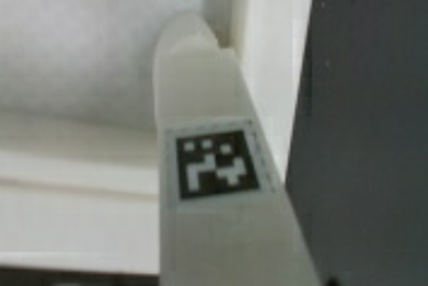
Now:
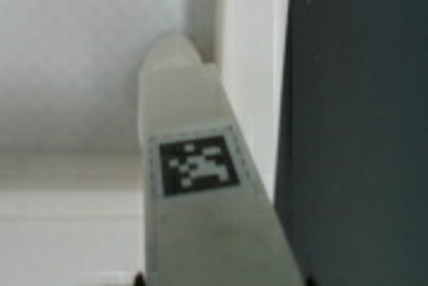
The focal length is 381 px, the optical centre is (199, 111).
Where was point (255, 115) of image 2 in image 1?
[272, 106]
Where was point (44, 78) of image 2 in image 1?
[55, 43]
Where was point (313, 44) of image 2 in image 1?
[326, 42]
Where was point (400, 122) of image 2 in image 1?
[404, 129]
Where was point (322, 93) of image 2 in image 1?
[332, 92]
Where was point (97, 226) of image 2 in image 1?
[109, 202]
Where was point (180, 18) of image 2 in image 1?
out of view
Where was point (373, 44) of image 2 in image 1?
[383, 50]
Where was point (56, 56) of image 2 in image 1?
[69, 22]
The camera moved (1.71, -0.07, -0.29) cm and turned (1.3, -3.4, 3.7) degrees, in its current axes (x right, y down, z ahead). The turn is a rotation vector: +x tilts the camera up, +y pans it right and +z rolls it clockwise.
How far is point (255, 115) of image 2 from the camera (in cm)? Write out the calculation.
Same point in image 1: (272, 106)
Lens distortion: small
Without the rotation = (272, 106) rotated by (-1.3, 3.4, -3.7) degrees = (296, 109)
Disparity in x = 296 - 255 = 41 px
Pixels from centre = 296 - 199 = 97 px
Depth = (focal length * move right - pixels from centre * move ahead) / disparity = (381 * 1.71 - 97 * (-0.29)) / 41 = (651.51 - (-28.13)) / 41 = 679.64 / 41 = 16.6 cm
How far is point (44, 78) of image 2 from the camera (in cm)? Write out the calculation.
Same point in image 1: (55, 43)
Lens distortion: small, but non-square pixels can throw off triangulation
Estimated depth ~ 17.8 cm
